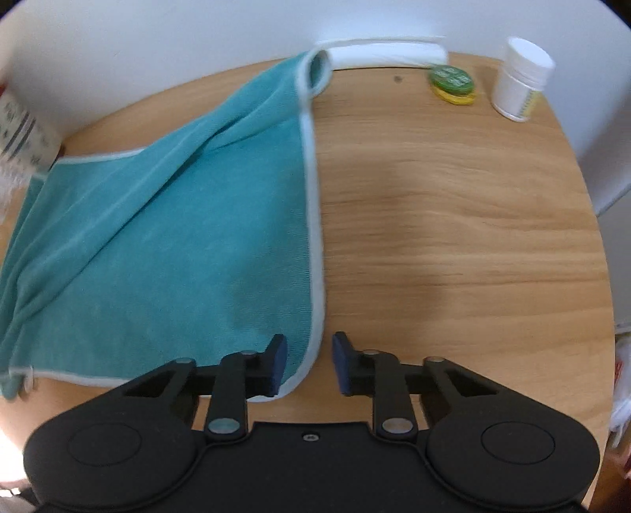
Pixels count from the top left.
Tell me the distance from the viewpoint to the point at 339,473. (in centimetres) 4.3 cm
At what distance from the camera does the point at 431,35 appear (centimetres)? 18.9 cm
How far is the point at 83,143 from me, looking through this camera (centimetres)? 30.6 cm
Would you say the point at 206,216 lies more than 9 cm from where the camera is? yes
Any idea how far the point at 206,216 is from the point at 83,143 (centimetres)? 29.8 cm
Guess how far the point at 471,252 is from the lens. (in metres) 0.178 m
